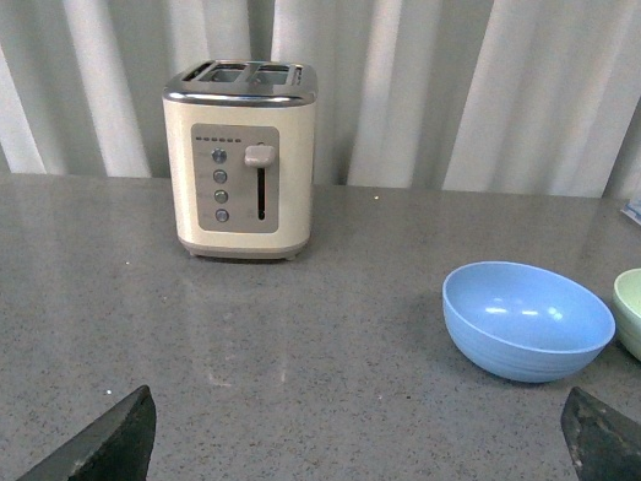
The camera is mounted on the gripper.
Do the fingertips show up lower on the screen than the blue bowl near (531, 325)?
Yes.
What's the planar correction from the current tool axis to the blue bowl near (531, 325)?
The gripper should go 19 centimeters right and 17 centimeters down.
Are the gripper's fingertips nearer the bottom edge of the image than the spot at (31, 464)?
No.
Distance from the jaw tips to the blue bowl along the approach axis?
29 centimeters from the fingertips.
